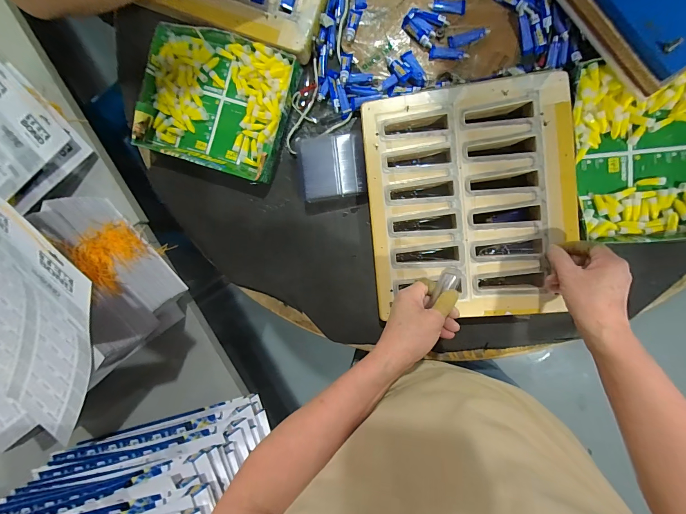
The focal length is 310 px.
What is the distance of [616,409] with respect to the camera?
1.083 feet

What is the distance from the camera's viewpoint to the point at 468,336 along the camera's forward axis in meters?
0.50

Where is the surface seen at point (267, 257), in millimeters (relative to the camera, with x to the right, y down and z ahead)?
(-136, 1, 545)

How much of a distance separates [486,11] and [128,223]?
693 mm

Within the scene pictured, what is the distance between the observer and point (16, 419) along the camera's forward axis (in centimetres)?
54.2

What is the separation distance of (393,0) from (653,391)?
609 mm

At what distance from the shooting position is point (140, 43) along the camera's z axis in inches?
22.38

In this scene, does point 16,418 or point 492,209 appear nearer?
point 492,209

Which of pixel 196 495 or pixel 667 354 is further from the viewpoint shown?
pixel 667 354

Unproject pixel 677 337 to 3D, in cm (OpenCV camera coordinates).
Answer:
(167.0, 40.1, 152.3)

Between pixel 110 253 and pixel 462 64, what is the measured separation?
0.63 m

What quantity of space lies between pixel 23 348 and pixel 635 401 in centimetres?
83.6

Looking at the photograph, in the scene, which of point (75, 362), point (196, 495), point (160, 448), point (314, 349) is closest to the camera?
point (196, 495)

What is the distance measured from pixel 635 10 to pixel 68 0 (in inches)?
30.01

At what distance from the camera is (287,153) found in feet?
1.72

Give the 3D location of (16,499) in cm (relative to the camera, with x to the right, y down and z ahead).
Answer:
(-52.7, 39.2, 49.3)

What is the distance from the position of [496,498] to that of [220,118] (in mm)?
607

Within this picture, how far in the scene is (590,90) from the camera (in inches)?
16.85

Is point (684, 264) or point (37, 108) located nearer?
point (684, 264)

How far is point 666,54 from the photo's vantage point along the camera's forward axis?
37.0cm

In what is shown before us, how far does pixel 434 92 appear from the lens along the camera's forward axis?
1.469ft

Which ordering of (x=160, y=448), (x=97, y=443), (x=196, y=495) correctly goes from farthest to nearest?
1. (x=97, y=443)
2. (x=160, y=448)
3. (x=196, y=495)

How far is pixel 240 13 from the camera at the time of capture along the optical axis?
1.544 feet
